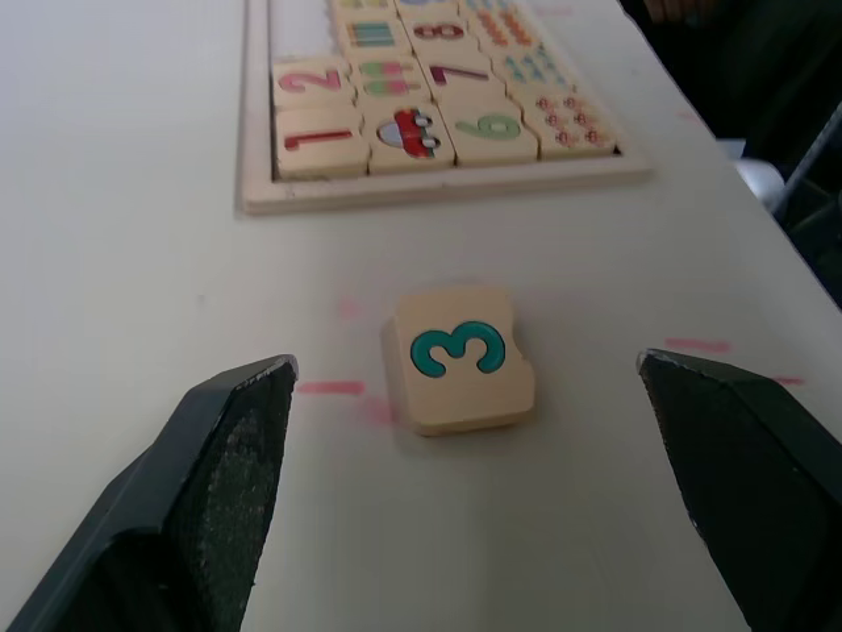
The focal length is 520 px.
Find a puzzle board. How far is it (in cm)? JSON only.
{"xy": [445, 99], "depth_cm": 18.8}
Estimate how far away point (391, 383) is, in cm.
12.1
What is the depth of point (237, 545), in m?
0.070
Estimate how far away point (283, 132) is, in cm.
17.2
